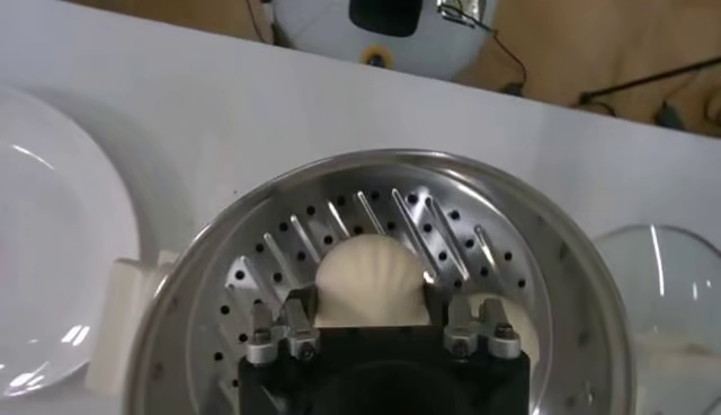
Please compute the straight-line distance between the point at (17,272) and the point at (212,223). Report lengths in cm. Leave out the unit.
35.2
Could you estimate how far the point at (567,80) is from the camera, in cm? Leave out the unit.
120.5
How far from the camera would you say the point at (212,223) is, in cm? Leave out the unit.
19.0
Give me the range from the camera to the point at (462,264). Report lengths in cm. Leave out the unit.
28.1
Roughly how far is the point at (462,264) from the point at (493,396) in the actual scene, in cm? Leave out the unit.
15.2
